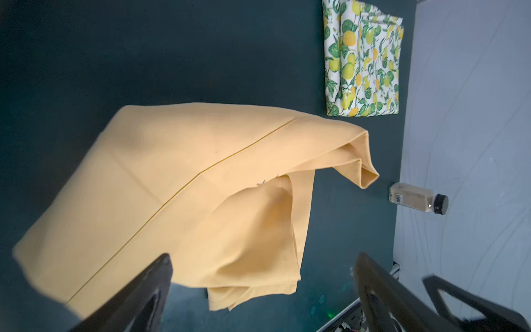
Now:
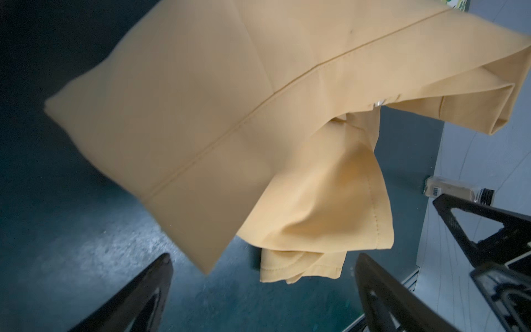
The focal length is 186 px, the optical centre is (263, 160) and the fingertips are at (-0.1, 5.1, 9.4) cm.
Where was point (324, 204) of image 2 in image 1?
[251, 245]
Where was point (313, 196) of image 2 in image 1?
[240, 241]
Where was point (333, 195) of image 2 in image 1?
[258, 238]
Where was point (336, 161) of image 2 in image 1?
[261, 207]
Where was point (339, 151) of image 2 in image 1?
[263, 200]
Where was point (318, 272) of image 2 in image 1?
[272, 290]
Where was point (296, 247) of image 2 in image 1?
[228, 283]
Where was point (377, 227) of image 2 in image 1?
[285, 264]
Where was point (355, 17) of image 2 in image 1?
[215, 143]
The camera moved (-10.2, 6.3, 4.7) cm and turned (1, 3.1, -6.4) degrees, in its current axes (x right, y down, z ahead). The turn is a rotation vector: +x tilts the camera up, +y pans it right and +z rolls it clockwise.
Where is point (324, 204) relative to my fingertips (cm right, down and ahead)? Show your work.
Match in image 1: (251, 245)
Lens distortion: small
Corrected for the turn = (251, 245) rotated by (-1, -3.1, 6.4) degrees = (231, 247)
Disparity in x = 231 − 324 = -93 px
Pixels from centre = 231 − 263 = -32 px
Depth = (focal length × move right − pixels from centre × move ahead) / disparity = (186 × (-10.2) − (-32) × 4.7) / (-93) = (-1897.2 − (-150.4)) / (-93) = -1746.8 / (-93) = 18.8 cm
Right of the camera ≈ 6.2 cm
Down from the camera ≈ 4.1 cm
Offset = (right, down, depth) − fingertips = (6.2, 4.1, 18.8) − (-0.1, 5.1, 9.4) = (6.3, -1.0, 9.4) cm
Between the fingers? no
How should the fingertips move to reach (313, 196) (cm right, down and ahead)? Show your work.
Match in image 1: (240, 241)
Lens distortion: small
Corrected for the turn = (240, 241) rotated by (-1, -3.1, 6.4) degrees = (220, 242)
Disparity in x = 220 − 313 = -93 px
Pixels from centre = 220 − 263 = -43 px
Depth = (focal length × move right − pixels from centre × move ahead) / disparity = (186 × (-10.2) − (-43) × 4.7) / (-93) = (-1897.2 − (-202.1)) / (-93) = -1695.1 / (-93) = 18.2 cm
Right of the camera ≈ 4.9 cm
Down from the camera ≈ 3.3 cm
Offset = (right, down, depth) − fingertips = (4.9, 3.3, 18.2) − (-0.1, 5.1, 9.4) = (5.0, -1.8, 8.8) cm
Between the fingers? no
